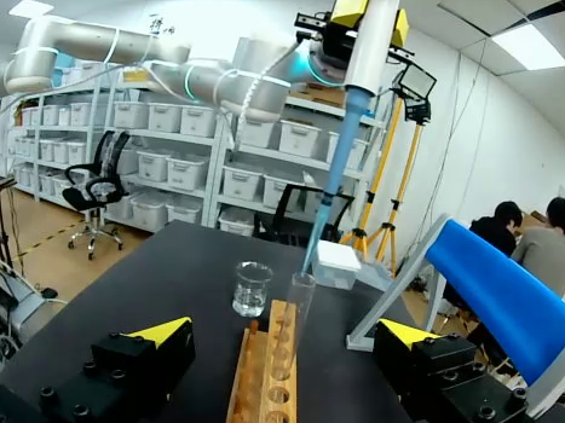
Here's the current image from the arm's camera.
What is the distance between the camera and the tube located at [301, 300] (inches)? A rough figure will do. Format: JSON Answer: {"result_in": 8}
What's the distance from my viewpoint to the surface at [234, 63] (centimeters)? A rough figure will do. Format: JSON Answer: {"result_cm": 167}
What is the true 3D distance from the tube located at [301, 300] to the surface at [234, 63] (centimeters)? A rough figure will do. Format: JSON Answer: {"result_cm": 193}
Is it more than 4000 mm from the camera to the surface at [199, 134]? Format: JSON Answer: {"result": false}
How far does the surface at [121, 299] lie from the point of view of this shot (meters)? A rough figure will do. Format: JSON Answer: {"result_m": 0.37}
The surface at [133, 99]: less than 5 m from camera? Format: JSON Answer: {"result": true}
